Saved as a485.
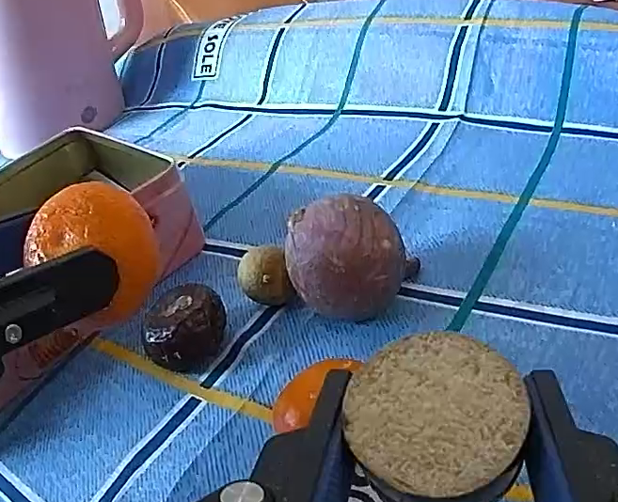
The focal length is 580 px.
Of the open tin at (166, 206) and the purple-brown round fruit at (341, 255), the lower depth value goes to the purple-brown round fruit.
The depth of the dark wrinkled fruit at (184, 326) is 22 cm.
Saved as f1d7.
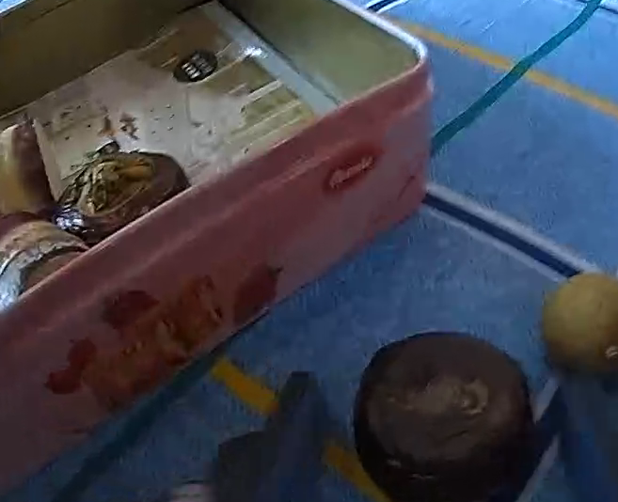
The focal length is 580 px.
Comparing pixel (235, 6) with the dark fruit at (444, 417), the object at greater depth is pixel (235, 6).
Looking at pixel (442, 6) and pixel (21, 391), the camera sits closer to pixel (21, 391).
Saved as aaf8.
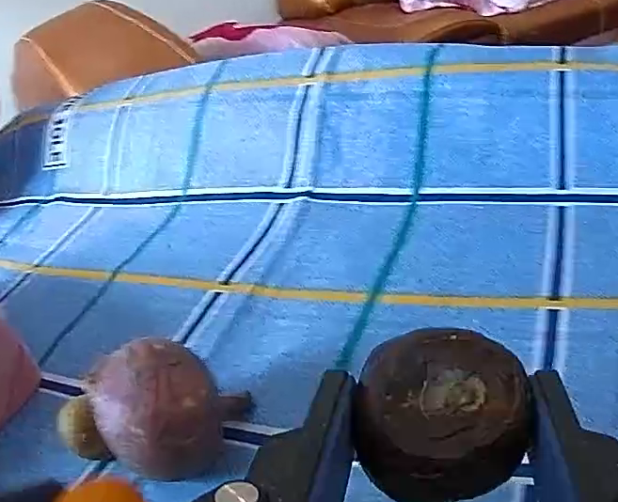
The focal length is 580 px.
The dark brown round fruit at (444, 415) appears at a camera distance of 10 cm.
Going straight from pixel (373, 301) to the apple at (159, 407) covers 11 cm.
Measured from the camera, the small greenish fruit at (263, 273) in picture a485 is 24 cm away.
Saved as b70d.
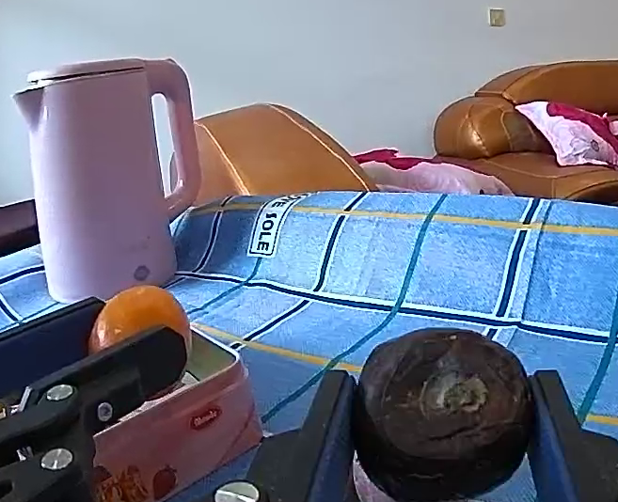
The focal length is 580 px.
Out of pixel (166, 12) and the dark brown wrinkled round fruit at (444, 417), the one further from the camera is pixel (166, 12).
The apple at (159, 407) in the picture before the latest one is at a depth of 17 cm.
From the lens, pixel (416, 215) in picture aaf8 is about 29 cm away.
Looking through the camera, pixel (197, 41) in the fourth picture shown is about 224 cm away.
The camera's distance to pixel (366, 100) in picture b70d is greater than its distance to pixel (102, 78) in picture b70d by 204 cm.
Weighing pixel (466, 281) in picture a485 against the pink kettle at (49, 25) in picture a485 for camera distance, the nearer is pixel (466, 281) in picture a485.
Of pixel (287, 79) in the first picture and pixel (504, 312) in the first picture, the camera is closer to pixel (504, 312) in the first picture.
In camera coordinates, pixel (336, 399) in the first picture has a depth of 10 cm.
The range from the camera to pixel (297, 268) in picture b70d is 49 cm.
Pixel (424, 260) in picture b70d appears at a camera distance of 42 cm.
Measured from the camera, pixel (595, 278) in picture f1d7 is 12 cm away.
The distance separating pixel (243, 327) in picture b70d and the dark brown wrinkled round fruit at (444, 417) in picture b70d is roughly 34 cm.
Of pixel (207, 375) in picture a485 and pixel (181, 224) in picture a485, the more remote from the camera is pixel (181, 224) in picture a485.
